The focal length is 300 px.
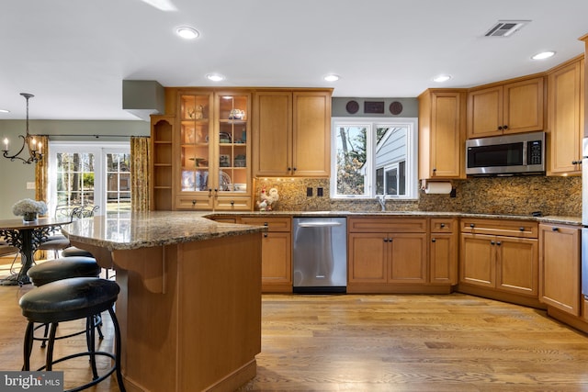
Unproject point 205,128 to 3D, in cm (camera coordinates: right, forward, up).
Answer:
(-114, 382, 86)

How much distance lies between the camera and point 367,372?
6.40 ft

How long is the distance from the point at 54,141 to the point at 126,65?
3.35 metres

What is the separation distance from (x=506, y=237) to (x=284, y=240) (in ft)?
7.82

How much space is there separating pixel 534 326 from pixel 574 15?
2533 mm

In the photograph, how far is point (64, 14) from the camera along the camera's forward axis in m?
2.21

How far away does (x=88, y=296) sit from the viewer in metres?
1.44

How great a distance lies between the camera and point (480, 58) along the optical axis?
2.89 meters

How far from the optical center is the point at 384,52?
2.80 metres

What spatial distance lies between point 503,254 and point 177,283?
10.8ft

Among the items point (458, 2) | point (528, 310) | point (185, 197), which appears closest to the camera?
point (458, 2)

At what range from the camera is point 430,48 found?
107 inches

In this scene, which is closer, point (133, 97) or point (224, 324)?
point (224, 324)

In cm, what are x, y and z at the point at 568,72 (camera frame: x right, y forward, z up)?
(270, 294, 121)

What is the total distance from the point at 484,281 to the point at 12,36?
5102mm

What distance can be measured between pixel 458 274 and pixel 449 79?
227 cm

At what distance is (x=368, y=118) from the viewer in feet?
13.6

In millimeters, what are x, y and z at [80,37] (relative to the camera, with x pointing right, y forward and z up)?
(-1811, 2531, 1348)

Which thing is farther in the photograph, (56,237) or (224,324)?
(56,237)

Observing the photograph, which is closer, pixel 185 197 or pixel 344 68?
pixel 344 68

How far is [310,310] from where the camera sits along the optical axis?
2986mm

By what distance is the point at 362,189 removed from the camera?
421 cm

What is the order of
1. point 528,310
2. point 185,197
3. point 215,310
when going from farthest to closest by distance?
point 185,197 > point 528,310 > point 215,310
